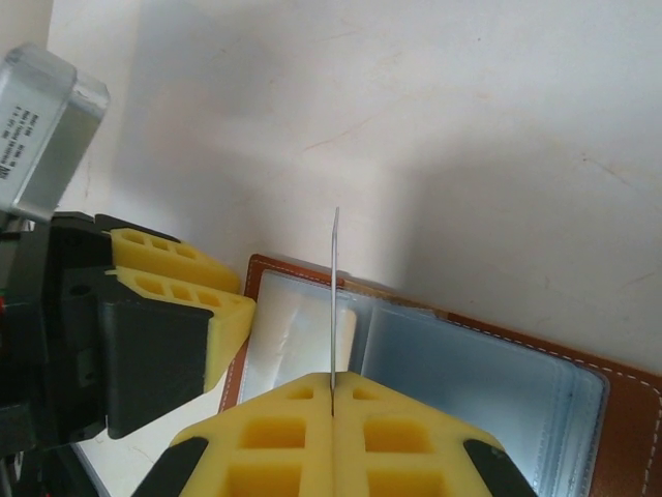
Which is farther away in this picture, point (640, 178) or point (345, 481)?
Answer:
point (640, 178)
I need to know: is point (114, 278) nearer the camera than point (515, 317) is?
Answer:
no
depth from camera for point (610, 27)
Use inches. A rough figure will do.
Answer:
4
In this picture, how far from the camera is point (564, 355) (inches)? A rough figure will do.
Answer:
4
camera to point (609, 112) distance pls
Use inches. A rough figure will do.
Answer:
4
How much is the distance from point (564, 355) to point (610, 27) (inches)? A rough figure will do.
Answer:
3
